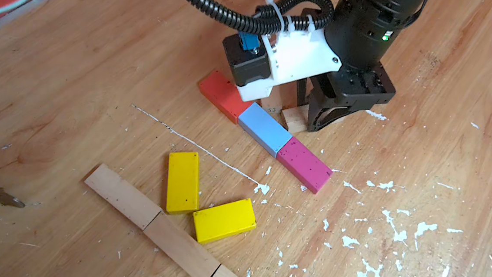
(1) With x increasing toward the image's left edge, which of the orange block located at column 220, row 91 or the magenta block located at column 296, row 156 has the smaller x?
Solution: the magenta block
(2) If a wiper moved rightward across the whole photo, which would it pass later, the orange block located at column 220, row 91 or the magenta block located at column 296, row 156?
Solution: the magenta block
